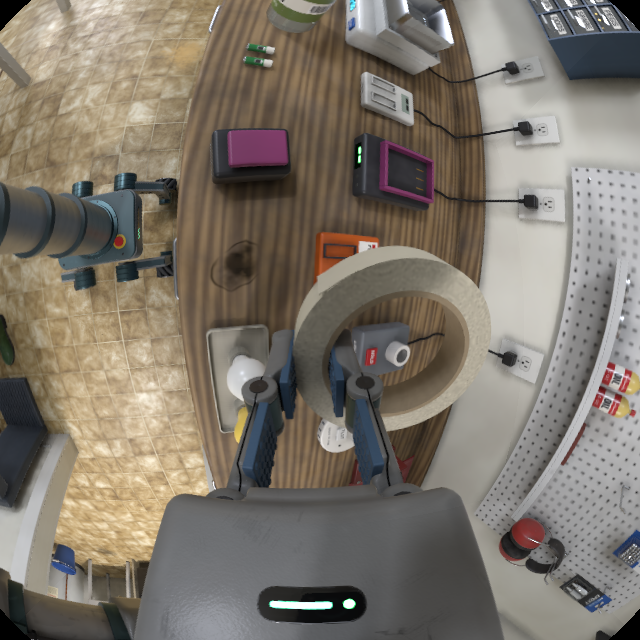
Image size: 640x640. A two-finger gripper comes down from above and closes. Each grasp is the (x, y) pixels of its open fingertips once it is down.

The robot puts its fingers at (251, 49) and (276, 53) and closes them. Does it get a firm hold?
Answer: No

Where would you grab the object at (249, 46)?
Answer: [[239, 48], [278, 52]]

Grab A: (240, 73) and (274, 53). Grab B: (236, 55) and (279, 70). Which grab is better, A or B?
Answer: B

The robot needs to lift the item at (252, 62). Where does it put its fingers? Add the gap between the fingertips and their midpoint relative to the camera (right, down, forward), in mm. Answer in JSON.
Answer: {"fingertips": [[238, 62], [275, 66]], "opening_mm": 64, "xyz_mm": [-105, -428, 273]}

